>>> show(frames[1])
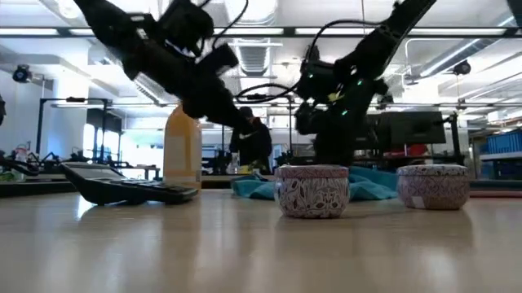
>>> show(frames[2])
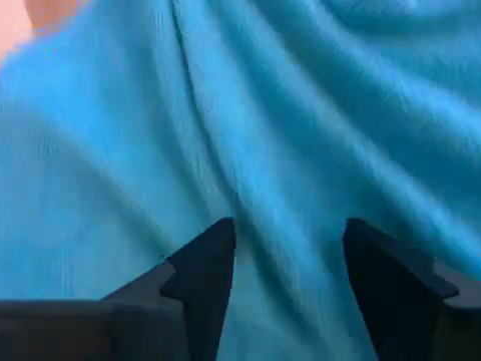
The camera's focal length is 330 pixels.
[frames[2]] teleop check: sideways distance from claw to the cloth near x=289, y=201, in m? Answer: left: 0.003
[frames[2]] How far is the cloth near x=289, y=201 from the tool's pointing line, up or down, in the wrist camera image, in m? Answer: up: 0.009
